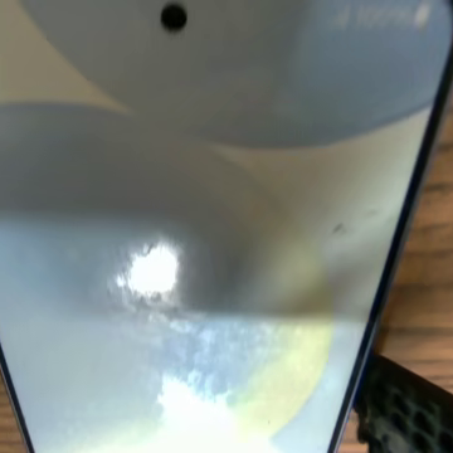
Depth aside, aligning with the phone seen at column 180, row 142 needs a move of 0.3 cm right and 5.6 cm up.
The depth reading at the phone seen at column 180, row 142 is 6.5 cm.
